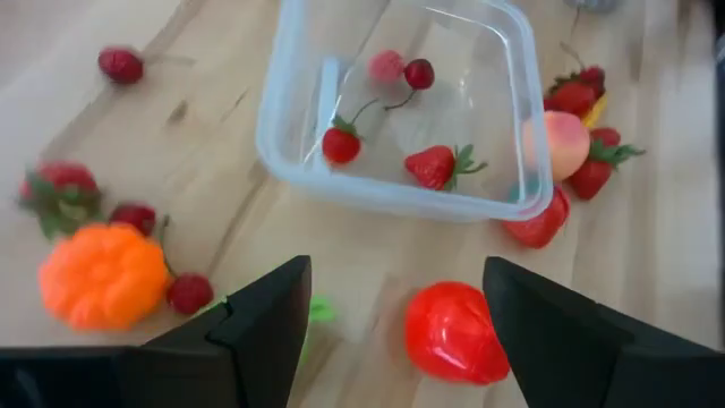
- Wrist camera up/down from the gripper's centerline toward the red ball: Down
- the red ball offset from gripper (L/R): 1.4 inches right
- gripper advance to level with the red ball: 2.4 inches
